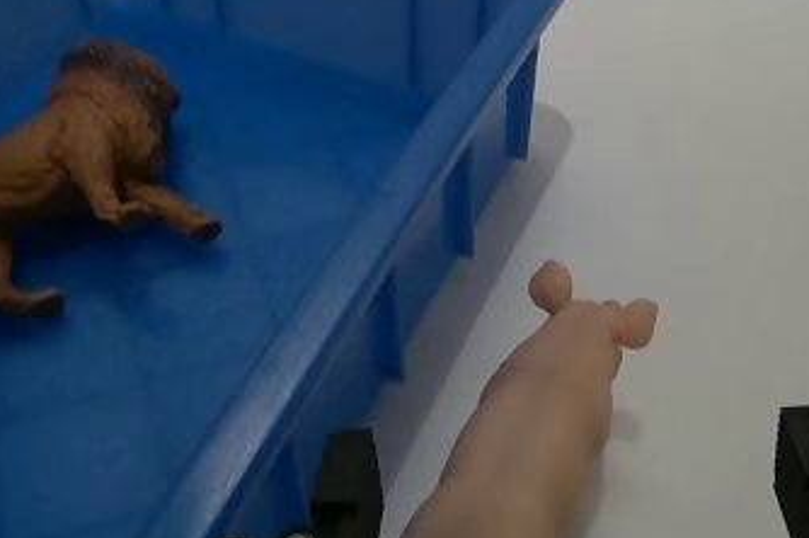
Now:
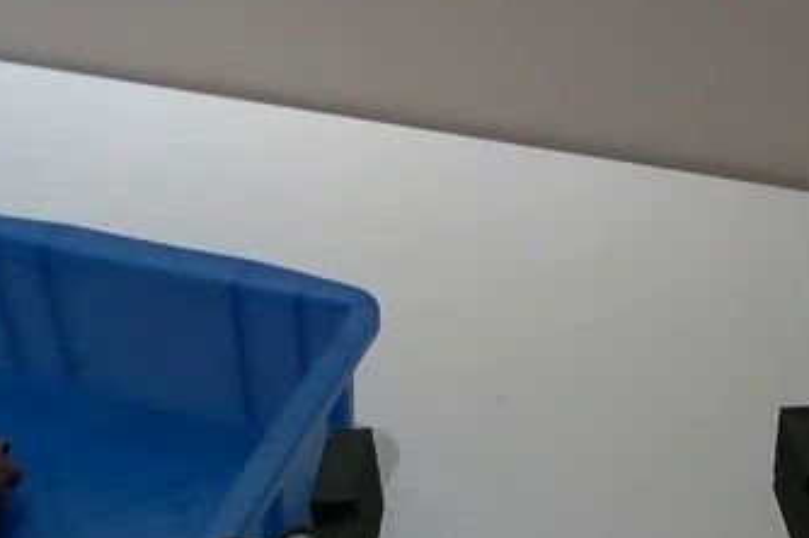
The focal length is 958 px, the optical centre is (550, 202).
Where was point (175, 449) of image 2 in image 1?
[335, 103]
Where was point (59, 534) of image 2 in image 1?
[219, 172]
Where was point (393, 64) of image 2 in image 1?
out of view
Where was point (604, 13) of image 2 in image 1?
out of view
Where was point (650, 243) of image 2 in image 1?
out of view
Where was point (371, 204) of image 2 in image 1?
out of view
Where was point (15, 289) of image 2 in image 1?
out of view
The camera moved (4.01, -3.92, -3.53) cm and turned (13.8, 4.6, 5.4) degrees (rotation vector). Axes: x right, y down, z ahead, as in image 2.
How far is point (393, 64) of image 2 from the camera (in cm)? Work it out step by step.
Same point in image 1: out of view, so can't triangulate
Estimated depth ≈ 57.6 cm
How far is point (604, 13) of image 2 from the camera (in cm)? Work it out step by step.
Same point in image 1: out of view, so can't triangulate
Estimated depth ≈ 53.7 cm
